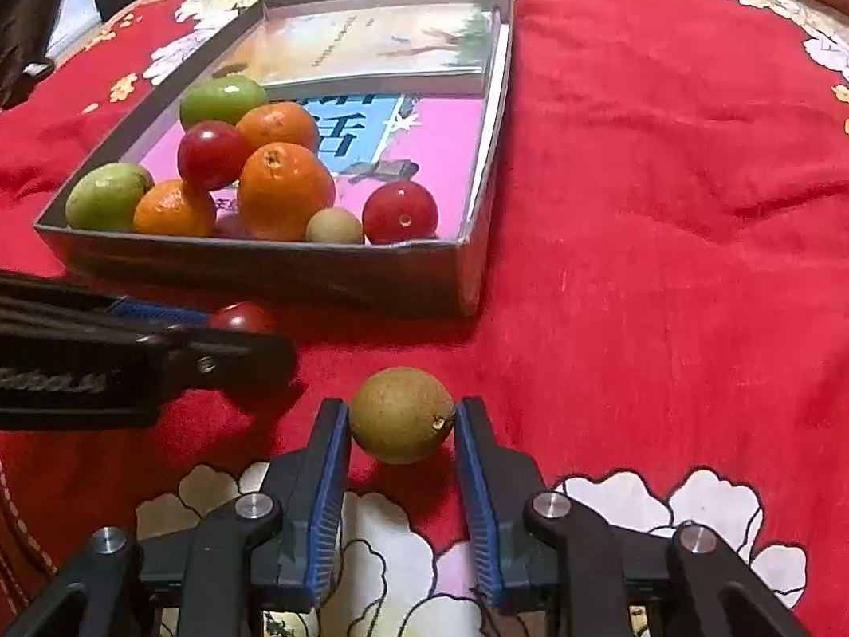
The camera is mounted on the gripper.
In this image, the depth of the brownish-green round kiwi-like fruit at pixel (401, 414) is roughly 11.0cm.
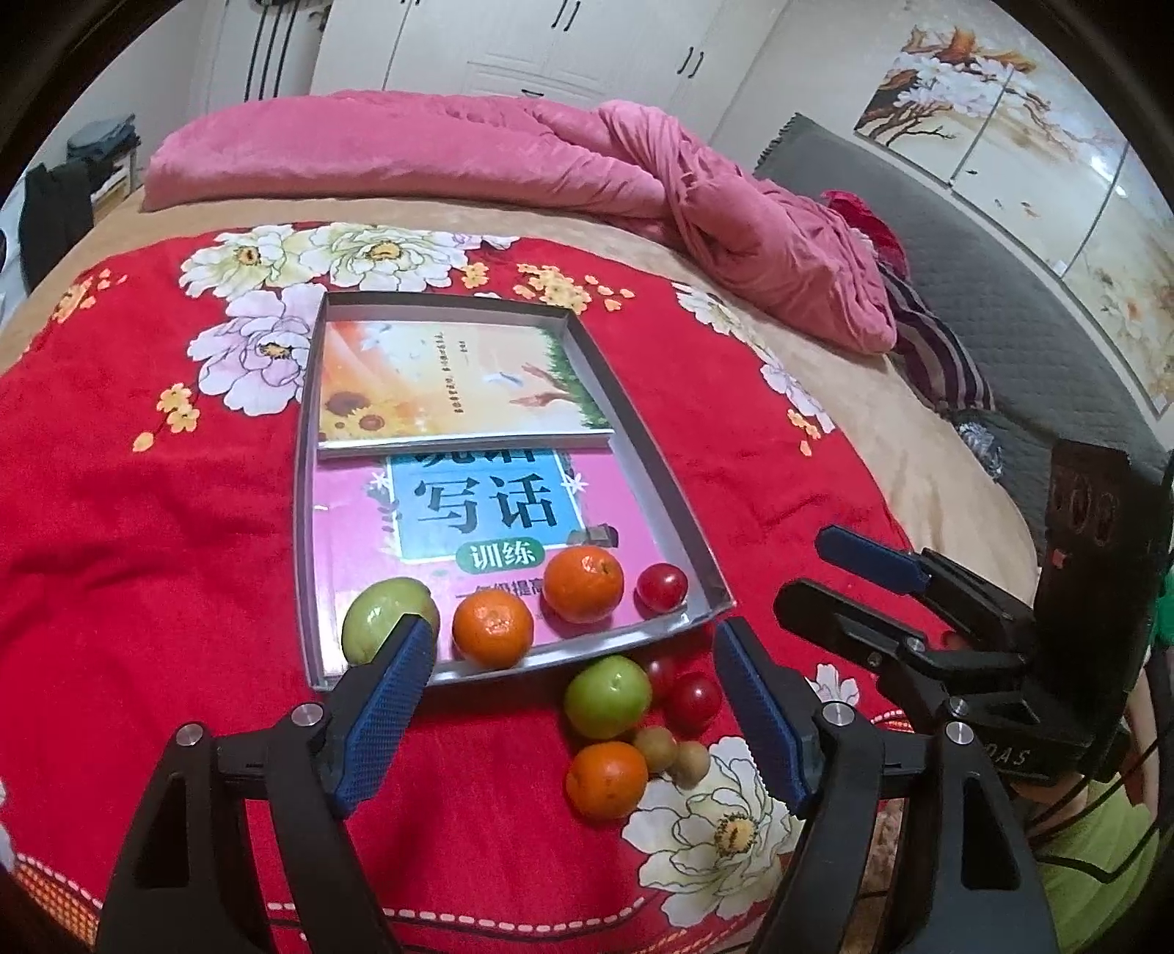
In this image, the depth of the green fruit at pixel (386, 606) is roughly 17.3cm.
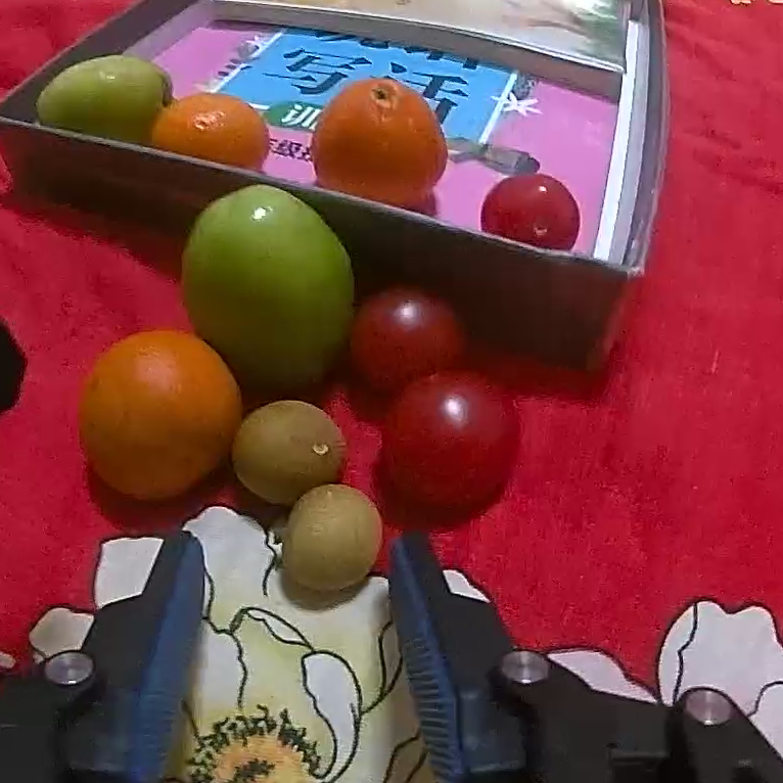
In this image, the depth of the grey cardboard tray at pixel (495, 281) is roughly 15.0cm.
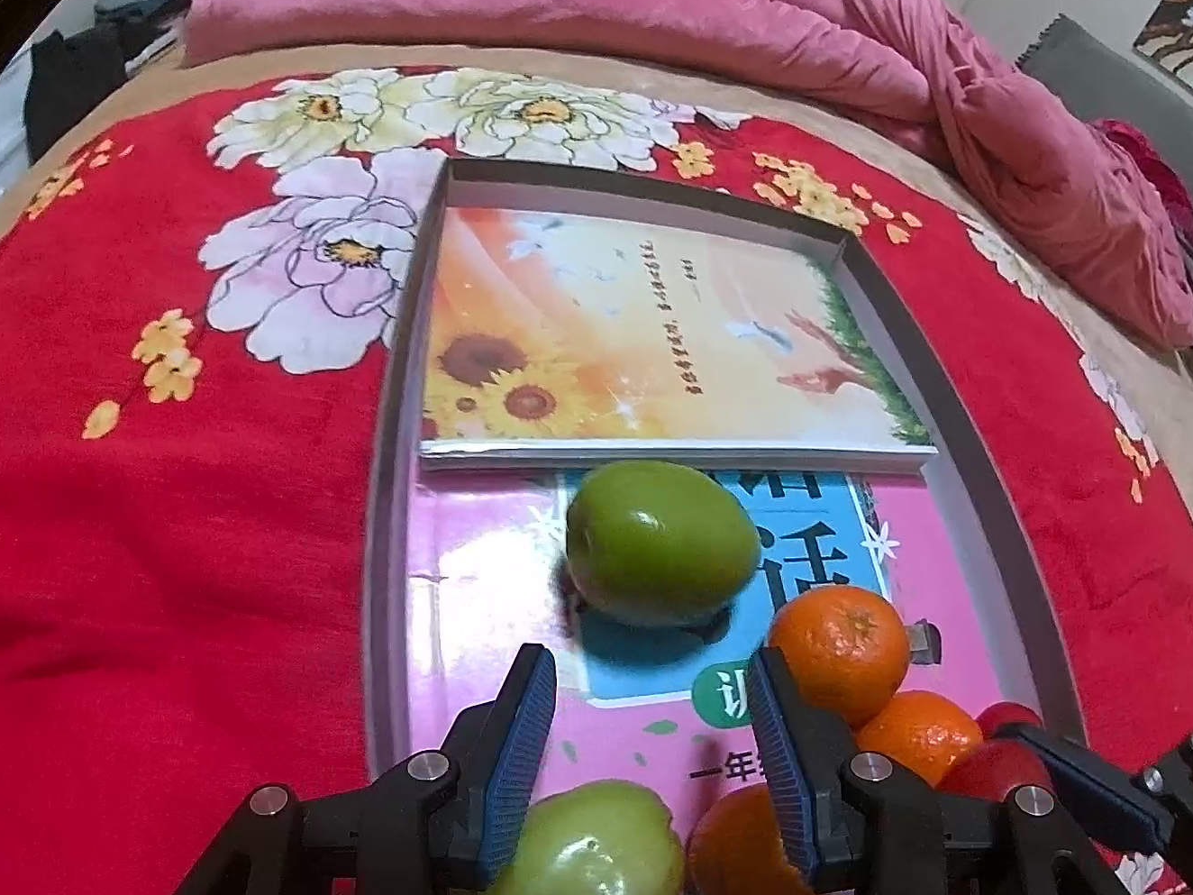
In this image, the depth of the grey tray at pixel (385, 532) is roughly 13.2cm.
